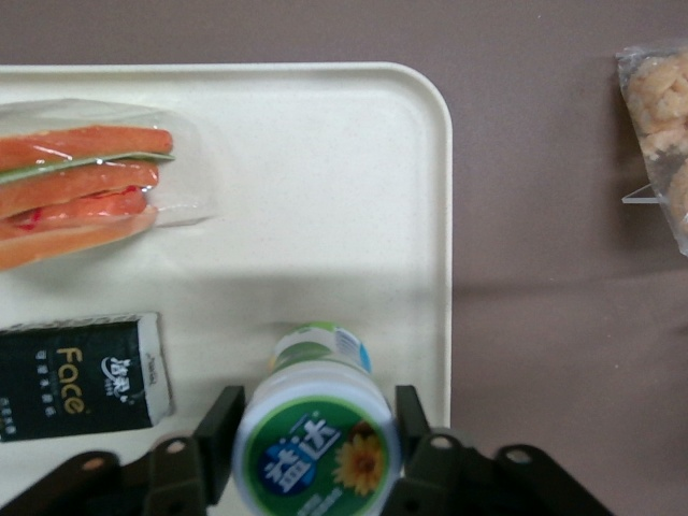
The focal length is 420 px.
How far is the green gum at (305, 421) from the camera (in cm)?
13.4
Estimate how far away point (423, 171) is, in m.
0.21
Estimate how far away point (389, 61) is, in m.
0.21
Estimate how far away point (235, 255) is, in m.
0.22
